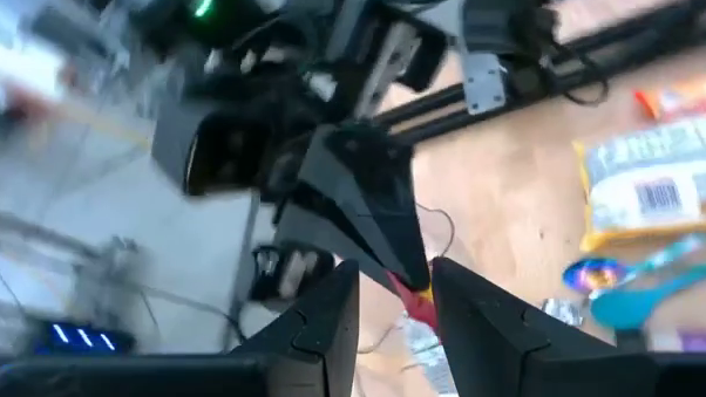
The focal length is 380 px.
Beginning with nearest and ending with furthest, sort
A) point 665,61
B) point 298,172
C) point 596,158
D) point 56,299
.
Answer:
point 298,172
point 596,158
point 665,61
point 56,299

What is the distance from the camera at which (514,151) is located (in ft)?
1.614

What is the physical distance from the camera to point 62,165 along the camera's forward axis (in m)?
3.886

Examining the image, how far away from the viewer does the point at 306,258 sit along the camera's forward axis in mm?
245

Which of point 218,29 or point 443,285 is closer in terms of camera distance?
point 443,285

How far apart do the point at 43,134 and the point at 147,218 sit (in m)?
2.182

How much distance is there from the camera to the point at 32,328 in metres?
2.079

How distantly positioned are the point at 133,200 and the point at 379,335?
10.384 ft

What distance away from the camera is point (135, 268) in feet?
8.352

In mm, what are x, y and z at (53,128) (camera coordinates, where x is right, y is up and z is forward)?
(-3140, 738, 3992)

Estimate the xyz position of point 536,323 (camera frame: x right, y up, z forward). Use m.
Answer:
(0.032, -0.022, 0.065)

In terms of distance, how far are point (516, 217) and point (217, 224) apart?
2091 millimetres

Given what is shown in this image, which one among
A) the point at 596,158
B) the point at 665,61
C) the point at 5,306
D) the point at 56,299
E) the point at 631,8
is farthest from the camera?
the point at 56,299

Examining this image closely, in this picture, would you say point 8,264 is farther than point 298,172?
Yes

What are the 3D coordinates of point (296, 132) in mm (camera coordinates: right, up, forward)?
(-29, 33, 195)

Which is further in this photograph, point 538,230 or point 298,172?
point 538,230

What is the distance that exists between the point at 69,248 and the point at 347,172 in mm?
3358

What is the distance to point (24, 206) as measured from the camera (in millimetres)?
3546

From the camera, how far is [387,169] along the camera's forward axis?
0.187 m

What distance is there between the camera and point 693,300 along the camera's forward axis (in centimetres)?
32.3

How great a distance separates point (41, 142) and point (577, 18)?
4.856m

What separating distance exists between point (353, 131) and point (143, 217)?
3087mm

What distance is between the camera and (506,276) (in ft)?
1.384
